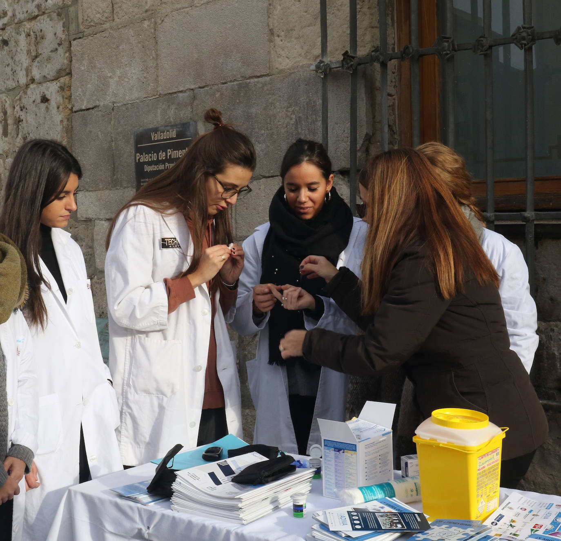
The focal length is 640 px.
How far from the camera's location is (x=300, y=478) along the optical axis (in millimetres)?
1713

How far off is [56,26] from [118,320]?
3267 millimetres

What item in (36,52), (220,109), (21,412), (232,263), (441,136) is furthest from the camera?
(36,52)

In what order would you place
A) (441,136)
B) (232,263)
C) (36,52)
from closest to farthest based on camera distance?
(232,263) → (441,136) → (36,52)

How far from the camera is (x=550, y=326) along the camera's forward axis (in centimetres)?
301

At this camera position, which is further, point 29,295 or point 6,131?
point 6,131

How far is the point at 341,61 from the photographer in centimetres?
341

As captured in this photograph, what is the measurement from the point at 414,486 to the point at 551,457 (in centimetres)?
166

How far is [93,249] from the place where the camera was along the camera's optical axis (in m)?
4.70

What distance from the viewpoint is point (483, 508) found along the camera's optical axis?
151 centimetres

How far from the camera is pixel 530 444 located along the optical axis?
1.93 m

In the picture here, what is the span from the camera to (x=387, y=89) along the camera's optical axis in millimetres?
3414

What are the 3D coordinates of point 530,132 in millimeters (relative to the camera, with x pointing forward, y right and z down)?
(2945, 1146, -633)

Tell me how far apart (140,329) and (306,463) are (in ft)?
3.06

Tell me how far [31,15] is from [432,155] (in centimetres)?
385

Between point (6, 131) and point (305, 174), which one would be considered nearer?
point (305, 174)

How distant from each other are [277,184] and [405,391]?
1.69 m

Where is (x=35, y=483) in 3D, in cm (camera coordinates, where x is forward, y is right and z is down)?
(211, -80, 70)

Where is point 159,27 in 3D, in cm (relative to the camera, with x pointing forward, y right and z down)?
(426, -80, -161)

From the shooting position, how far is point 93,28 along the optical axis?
4.61m

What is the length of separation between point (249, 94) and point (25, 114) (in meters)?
2.16

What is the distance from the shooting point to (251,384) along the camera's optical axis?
301cm

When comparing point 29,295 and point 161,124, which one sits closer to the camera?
point 29,295
